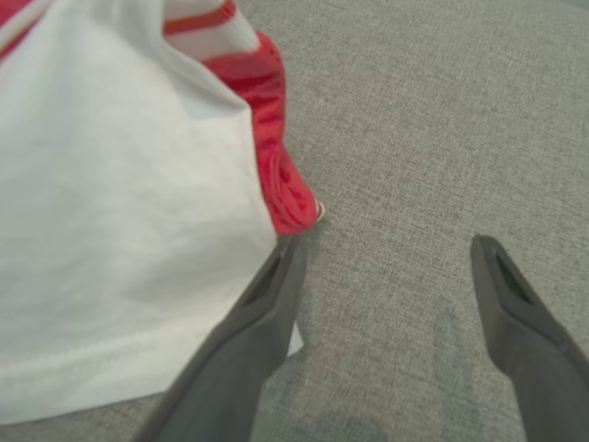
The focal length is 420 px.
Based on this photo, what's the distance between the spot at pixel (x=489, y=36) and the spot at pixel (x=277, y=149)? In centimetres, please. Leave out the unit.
15.2
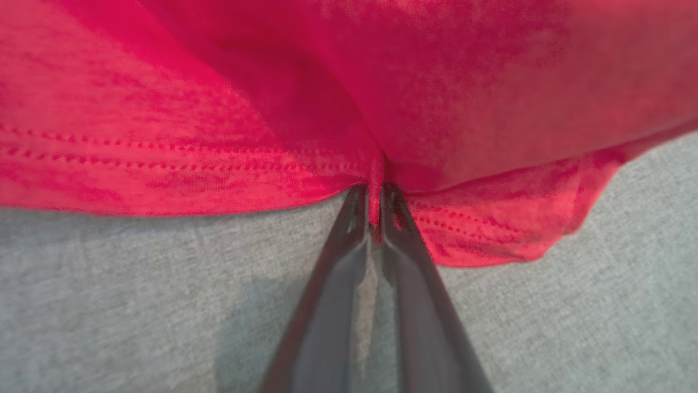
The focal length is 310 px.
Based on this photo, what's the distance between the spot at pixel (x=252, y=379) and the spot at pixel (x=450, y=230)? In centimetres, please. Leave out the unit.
6.7
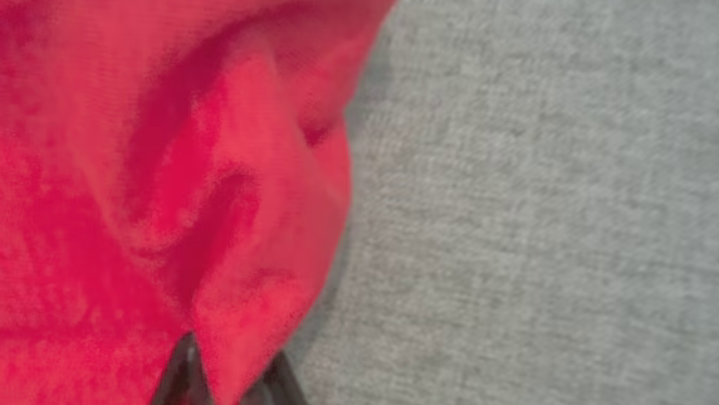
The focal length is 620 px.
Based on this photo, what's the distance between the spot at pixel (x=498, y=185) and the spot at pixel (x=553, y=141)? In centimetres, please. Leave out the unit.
1.2
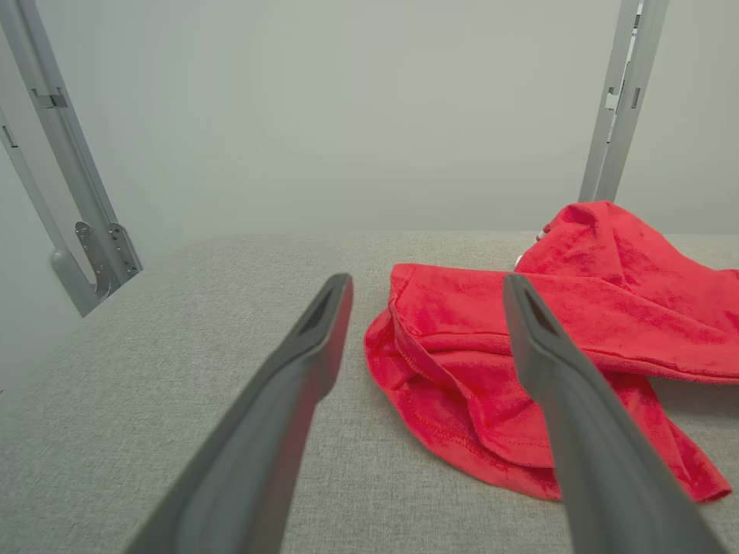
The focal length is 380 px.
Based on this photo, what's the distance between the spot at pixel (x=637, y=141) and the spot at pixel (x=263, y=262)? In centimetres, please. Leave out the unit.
70.1
